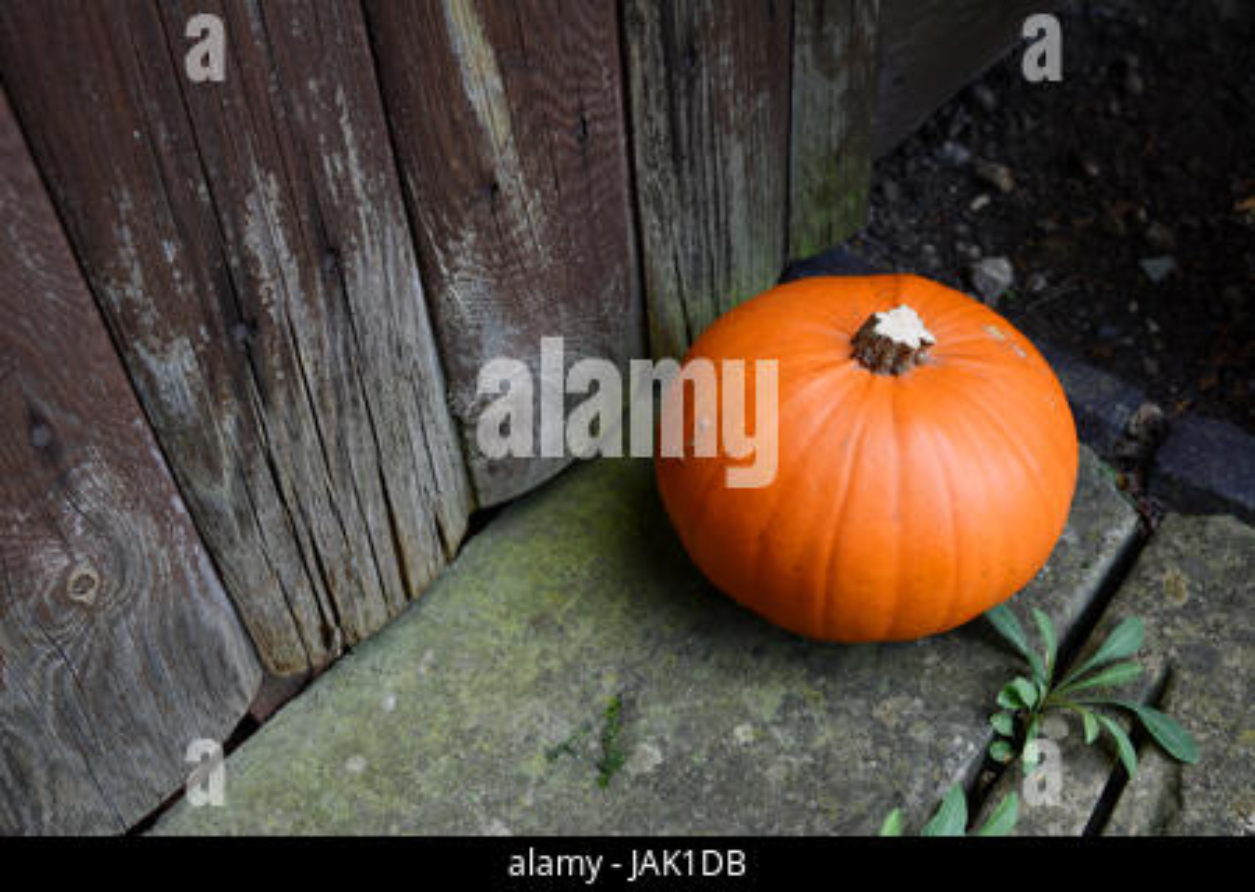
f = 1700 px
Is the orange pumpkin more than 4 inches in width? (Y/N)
Y
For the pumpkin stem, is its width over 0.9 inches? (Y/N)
Y
